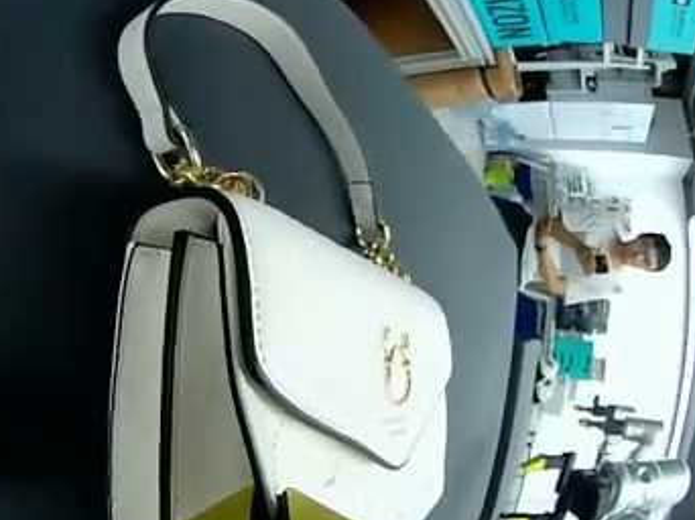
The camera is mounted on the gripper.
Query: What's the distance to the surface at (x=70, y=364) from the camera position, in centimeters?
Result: Its depth is about 11.0 cm.
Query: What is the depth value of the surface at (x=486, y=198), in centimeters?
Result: It's roughly 65.0 cm from the lens.
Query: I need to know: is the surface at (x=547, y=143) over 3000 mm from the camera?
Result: Yes
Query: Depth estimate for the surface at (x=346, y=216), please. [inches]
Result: It's 10.3 in away.
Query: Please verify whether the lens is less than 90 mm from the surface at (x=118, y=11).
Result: No
